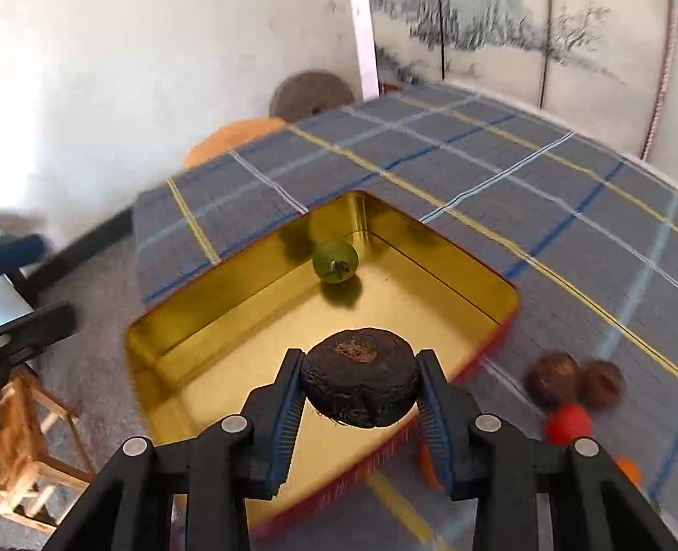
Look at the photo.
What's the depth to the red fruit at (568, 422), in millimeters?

I'd estimate 155 mm.

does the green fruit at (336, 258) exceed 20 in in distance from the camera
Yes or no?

No

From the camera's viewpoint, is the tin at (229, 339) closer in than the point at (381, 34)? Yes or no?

Yes

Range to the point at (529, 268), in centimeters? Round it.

About 26 cm from the camera.

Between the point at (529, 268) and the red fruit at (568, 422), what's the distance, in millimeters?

It comes to 148 mm.

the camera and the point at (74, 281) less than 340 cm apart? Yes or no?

Yes

